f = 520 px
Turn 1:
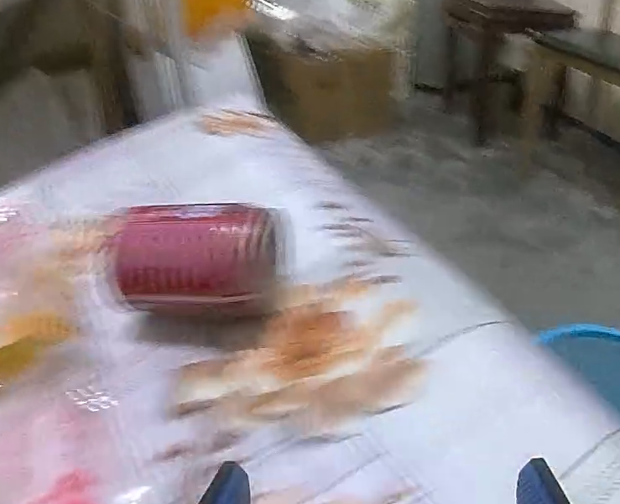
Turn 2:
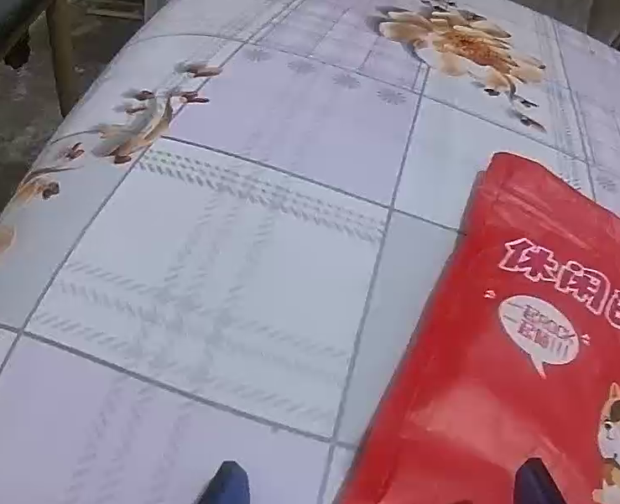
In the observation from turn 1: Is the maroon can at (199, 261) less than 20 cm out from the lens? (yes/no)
no

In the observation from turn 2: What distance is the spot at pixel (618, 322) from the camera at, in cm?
16.8 cm

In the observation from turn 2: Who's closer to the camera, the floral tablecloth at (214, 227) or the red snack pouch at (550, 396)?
the red snack pouch

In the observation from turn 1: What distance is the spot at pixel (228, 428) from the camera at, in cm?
23.8 cm

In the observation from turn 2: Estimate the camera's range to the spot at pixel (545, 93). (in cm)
30.7 cm

